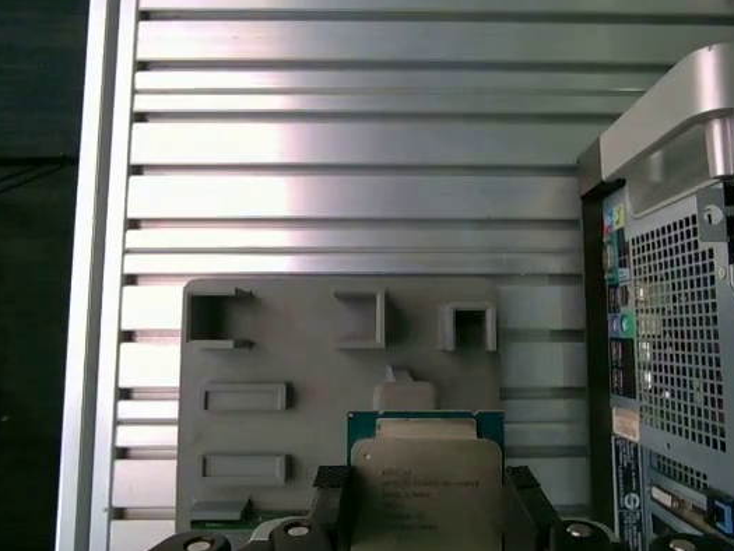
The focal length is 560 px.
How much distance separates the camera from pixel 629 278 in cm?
33.2

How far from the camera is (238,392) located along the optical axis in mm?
371

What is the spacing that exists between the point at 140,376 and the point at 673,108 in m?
0.364

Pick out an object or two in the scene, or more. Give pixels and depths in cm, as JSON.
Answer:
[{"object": "fixture", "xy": [313, 404], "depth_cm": 37.9}, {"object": "cpu", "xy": [424, 501], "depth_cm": 15.2}]

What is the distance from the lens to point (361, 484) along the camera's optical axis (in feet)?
0.503

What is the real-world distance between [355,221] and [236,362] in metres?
0.128

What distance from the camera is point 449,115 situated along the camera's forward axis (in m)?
0.404

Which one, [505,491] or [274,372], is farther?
[274,372]

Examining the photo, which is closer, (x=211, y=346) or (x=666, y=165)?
(x=666, y=165)

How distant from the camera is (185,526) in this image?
36.7 centimetres

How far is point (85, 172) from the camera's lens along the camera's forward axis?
0.409 meters

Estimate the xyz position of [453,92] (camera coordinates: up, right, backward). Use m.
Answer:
(0.135, 0.064, -0.406)

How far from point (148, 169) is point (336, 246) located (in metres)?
0.149

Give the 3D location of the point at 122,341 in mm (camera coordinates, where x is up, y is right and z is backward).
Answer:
(-47, -172, -399)

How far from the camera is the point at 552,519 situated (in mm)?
119

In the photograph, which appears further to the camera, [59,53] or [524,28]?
[59,53]

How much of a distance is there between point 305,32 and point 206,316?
0.726 feet

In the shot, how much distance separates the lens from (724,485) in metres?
0.236
